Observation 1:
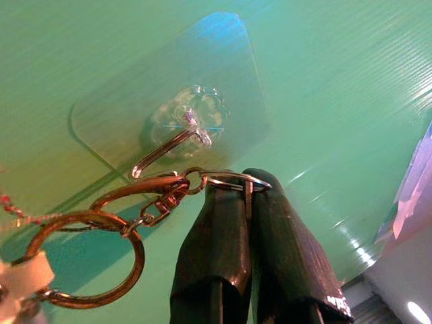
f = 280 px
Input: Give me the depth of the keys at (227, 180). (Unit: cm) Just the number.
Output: 9.2
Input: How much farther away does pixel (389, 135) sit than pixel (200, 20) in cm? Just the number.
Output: 10.1
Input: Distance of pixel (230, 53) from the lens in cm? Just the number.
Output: 9.0
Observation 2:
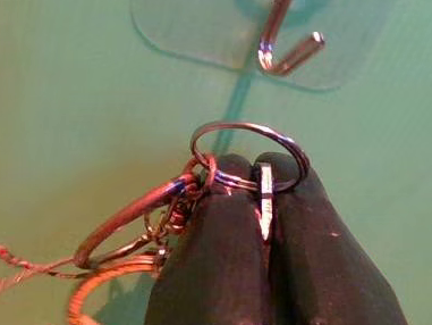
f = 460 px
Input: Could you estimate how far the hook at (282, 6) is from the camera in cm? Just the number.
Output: 11.1
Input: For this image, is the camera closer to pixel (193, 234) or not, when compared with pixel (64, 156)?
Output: Yes
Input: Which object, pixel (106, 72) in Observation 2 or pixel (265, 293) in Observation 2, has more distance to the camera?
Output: pixel (106, 72) in Observation 2
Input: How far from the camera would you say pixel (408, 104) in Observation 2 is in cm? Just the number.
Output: 13.5
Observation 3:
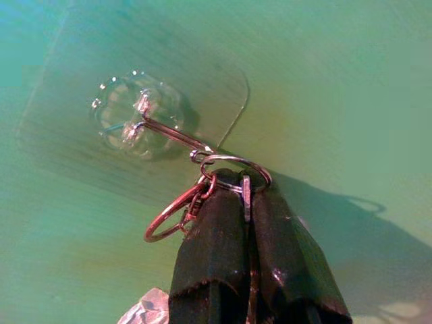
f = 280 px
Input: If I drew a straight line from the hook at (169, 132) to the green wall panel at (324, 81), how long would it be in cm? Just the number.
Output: 5.9
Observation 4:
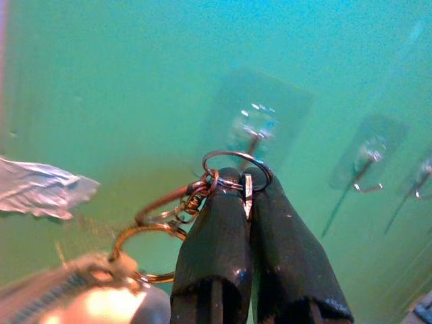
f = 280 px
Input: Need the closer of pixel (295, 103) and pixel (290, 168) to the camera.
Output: pixel (295, 103)
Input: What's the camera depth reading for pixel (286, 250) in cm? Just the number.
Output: 6.2
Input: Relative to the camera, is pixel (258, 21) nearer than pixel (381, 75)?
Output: Yes
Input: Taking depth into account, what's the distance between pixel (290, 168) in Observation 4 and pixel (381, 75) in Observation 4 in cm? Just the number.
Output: 7.8
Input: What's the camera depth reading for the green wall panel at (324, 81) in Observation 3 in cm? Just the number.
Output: 10.0
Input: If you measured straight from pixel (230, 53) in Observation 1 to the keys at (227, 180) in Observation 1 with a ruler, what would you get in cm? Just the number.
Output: 4.2
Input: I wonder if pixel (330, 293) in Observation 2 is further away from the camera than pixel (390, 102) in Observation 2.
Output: No
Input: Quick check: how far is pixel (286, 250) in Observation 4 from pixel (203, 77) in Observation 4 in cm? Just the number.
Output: 8.7
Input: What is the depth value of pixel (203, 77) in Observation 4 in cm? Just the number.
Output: 12.4
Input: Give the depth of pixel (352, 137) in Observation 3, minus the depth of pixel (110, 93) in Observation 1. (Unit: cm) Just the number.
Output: 3.0
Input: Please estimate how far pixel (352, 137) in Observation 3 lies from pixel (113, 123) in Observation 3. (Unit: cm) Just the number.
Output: 9.0
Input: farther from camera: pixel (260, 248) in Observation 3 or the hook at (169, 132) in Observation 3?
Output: hook at (169, 132) in Observation 3
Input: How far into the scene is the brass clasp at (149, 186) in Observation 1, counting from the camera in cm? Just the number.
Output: 9.4
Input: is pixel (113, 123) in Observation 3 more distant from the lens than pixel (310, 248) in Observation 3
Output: Yes
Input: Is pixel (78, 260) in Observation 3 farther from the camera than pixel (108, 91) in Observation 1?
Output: Yes
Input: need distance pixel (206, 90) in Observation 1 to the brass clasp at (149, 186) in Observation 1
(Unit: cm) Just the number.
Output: 3.8
